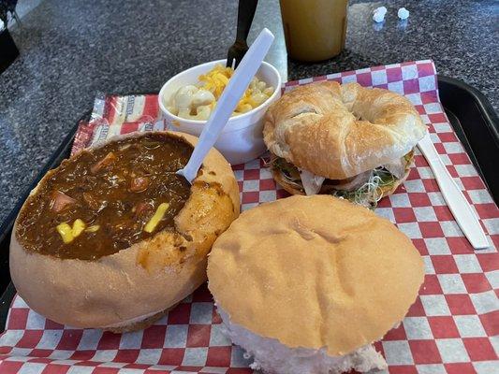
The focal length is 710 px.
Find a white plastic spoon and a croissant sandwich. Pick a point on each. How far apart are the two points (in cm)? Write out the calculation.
White plastic spoon: pixel (227, 103), depth ≈ 46.5 cm
Croissant sandwich: pixel (342, 139), depth ≈ 49.6 cm
Difference across the image ≈ 8.2 cm
Depth difference = 49.6 - 46.5 = 3.1 cm
Total distance = √(difference across the image² + depth difference²) = √(8.2² + 3.1²) = 8.8 cm
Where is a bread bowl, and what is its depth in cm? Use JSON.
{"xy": [113, 251], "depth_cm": 44.2}
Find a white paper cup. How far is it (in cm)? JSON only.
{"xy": [236, 127], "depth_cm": 55.4}
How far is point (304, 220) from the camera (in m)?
0.455
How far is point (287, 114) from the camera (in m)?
0.530
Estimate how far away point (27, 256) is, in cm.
45.2
